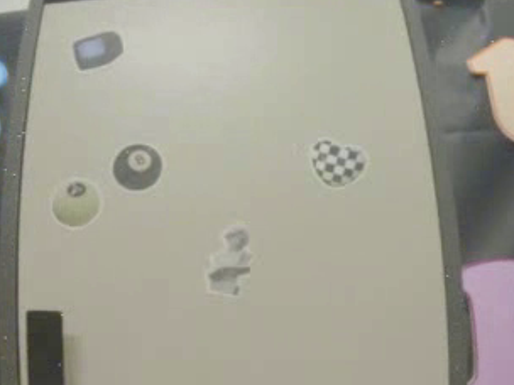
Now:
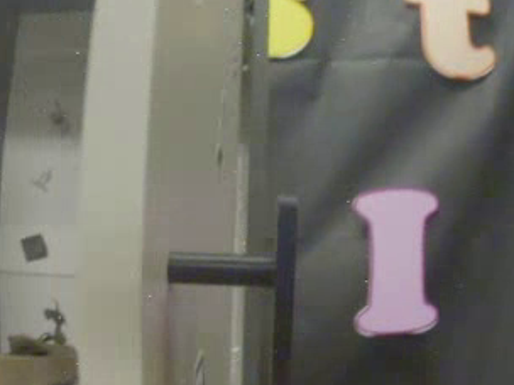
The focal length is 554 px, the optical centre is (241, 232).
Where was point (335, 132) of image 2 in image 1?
hidden
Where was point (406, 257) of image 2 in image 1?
[506, 325]
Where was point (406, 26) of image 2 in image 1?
[475, 97]
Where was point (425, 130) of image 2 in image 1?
[506, 200]
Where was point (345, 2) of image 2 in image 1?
hidden
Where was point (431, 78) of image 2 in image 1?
[505, 147]
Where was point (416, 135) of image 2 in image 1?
[499, 206]
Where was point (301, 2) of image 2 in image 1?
hidden
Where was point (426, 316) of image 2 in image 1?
out of view
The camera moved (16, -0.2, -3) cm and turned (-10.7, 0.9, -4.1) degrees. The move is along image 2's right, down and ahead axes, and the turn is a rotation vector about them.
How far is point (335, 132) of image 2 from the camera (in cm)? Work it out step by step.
In image 1: hidden, so can't triangulate
Depth by eye ≈ 102.3 cm
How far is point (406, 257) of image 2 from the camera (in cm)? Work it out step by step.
In image 1: (506, 325)
Lens distortion: too large to triangulate
Depth by eye ≈ 101.6 cm
